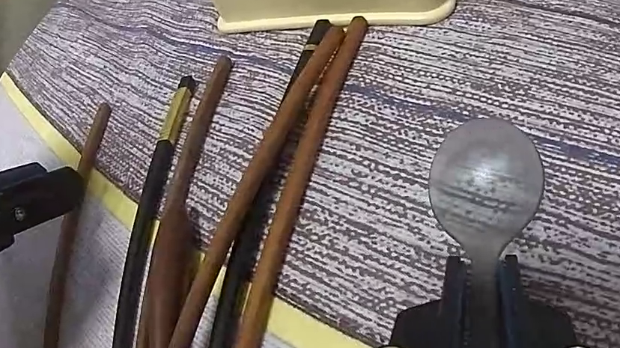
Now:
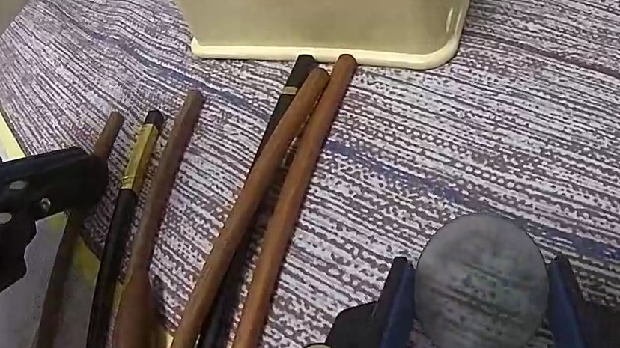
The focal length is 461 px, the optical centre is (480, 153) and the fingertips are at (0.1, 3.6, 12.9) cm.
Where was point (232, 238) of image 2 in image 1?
[261, 165]
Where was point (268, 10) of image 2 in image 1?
out of view
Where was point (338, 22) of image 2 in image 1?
out of view
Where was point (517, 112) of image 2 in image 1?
[508, 51]
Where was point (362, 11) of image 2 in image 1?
out of view
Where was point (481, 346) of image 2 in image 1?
[484, 232]
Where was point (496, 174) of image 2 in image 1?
[492, 98]
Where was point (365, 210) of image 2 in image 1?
[380, 134]
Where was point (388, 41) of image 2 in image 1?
[394, 3]
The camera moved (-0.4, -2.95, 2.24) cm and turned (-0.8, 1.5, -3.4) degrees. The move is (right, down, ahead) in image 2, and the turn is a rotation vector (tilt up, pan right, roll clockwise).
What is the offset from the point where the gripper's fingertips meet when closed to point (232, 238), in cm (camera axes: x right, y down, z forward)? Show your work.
Same point in image 1: (261, 165)
Lens distortion: too large to triangulate
Depth ≈ 12.7 cm
Right of the camera ≈ -7.7 cm
Down from the camera ≈ 2.6 cm
From the fingertips = (right, down, depth) - fingertips = (-7.7, 2.6, 12.7) - (0.1, 3.6, 12.9) = (-7.8, -1.0, -0.2) cm
Between the fingers? no
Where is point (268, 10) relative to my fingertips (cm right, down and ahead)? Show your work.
Same point in image 1: out of view, so can't triangulate
Depth ≈ 16.5 cm
Right of the camera ≈ -8.5 cm
Down from the camera ≈ -5.8 cm
From the fingertips = (right, down, depth) - fingertips = (-8.5, -5.8, 16.5) - (0.1, 3.6, 12.9) = (-8.6, -9.4, 3.6) cm
Between the fingers? no
